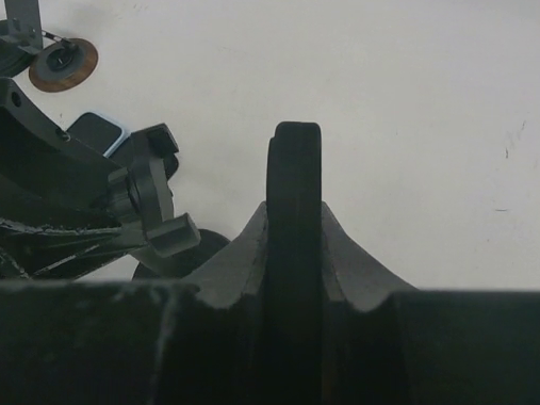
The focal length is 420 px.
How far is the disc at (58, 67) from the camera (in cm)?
54.4
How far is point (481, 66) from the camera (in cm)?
50.0
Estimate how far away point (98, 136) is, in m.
0.482
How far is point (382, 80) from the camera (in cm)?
50.2
